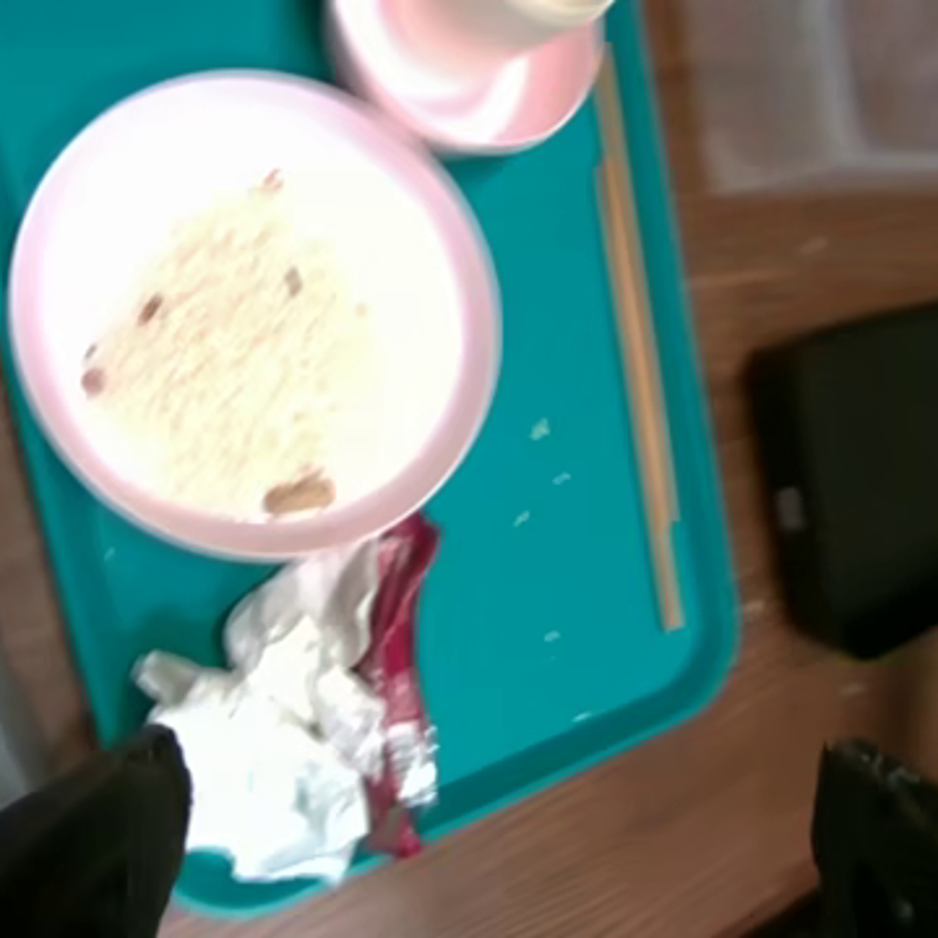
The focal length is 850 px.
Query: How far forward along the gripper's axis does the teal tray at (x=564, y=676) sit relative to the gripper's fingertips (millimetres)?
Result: 258 millimetres
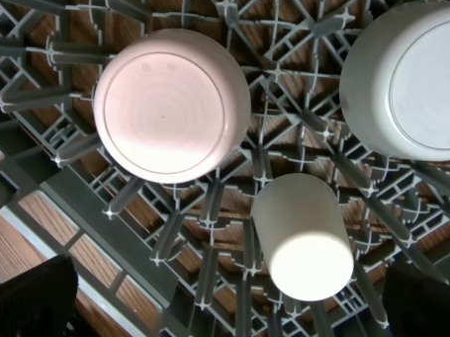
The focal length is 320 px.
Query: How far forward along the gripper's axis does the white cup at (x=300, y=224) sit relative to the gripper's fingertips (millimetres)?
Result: 104 millimetres
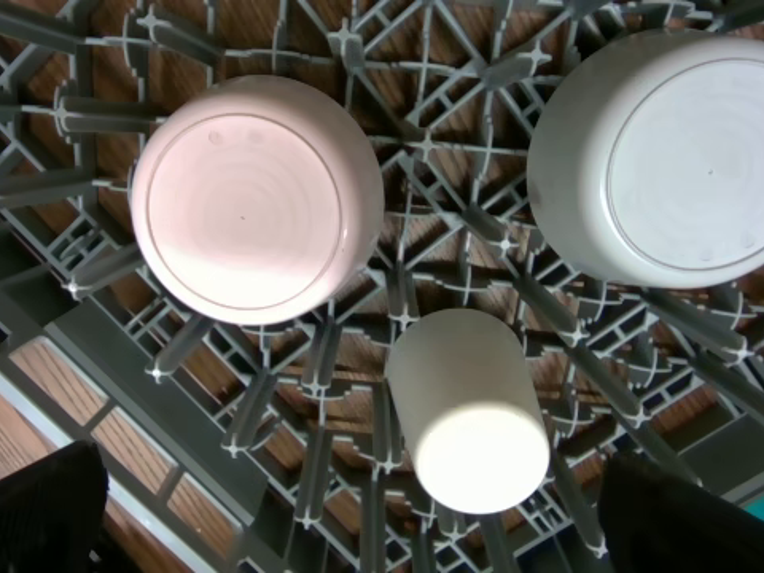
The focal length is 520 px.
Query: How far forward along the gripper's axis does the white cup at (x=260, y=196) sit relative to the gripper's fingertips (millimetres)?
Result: 131 millimetres
